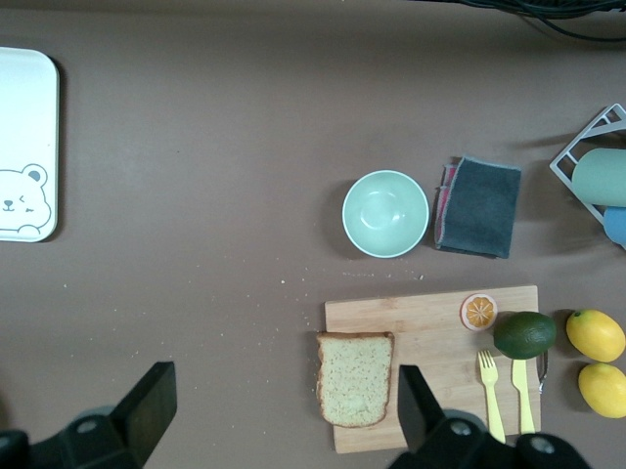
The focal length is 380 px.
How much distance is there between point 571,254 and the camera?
23.17 inches

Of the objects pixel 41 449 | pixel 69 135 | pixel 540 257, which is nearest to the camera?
pixel 41 449

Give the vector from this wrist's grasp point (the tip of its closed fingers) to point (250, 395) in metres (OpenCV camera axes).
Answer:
(-0.088, 0.185, 0.416)

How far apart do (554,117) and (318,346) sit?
0.499m

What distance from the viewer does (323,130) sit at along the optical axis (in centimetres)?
55.8

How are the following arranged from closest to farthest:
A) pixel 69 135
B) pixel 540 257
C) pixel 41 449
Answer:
pixel 41 449, pixel 69 135, pixel 540 257

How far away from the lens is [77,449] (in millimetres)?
96

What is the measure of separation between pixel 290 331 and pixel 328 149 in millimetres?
281

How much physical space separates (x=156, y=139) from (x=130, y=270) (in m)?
0.196

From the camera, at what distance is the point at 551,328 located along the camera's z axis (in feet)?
1.709

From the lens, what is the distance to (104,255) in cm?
55.5

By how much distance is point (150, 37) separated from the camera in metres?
0.538

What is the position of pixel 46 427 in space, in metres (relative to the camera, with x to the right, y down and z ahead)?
(-0.407, 0.290, 0.567)

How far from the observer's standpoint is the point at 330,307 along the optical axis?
56.5cm

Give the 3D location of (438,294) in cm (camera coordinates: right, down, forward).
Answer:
(18.6, 8.8, 57.0)

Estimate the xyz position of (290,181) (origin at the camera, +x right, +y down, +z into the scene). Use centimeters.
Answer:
(-3.6, -8.1, 56.1)

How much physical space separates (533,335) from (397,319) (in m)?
0.185

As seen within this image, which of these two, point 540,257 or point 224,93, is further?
point 540,257

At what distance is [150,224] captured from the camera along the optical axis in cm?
55.5

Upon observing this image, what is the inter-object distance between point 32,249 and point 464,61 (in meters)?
0.697

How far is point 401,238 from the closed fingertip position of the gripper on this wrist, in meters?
0.404

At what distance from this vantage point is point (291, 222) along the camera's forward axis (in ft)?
1.854

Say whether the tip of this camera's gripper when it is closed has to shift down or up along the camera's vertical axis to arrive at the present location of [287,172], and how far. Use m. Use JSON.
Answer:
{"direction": "up", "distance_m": 0.154}

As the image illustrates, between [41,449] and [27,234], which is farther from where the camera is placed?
[27,234]

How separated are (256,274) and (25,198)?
349 mm

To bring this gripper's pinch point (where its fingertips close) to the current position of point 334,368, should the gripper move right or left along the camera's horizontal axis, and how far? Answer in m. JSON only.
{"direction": "right", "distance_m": 0.038}

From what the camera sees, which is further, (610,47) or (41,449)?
(610,47)
